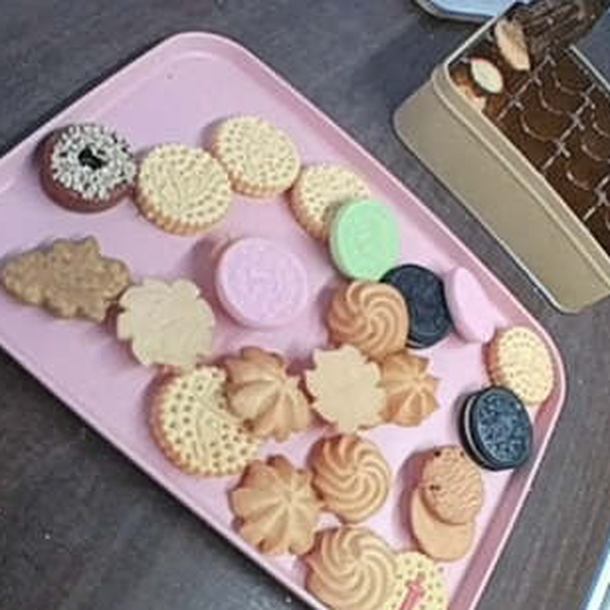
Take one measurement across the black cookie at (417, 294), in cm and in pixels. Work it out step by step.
Real span ≈ 4.4 cm
Endpoints: (405, 265), (438, 342)
Apparent span = √((438 - 405)² + (342 - 265)²) = 84 px
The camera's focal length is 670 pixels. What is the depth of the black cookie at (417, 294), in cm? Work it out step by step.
Depth = focal length × real span / apparent span = 670 × 4.4 / 84 = 35.1 cm
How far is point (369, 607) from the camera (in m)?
0.277
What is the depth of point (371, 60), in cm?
40.8
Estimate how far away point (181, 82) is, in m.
0.338
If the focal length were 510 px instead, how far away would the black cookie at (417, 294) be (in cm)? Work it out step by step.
Depth = focal length × real span / apparent span = 510 × 4.4 / 84 = 26.7 cm
